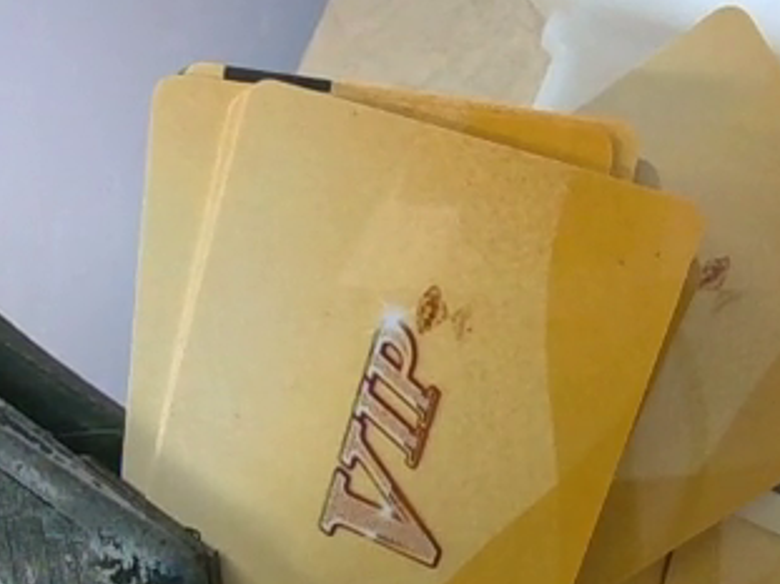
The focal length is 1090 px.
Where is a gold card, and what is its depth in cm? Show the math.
Pixel: (390, 439)
Endpoints: (172, 393), (590, 525)
Size in pixels = √((590 − 172)² + (525 − 393)²) = 438 px
Actual size ≈ 4.8 cm
Distance from the camera = focal length × actual size / size in pixels = 1090 × 4.8 / 438 = 11.9 cm
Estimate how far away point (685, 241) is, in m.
0.112
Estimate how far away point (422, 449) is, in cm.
11.7
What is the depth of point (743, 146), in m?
0.130
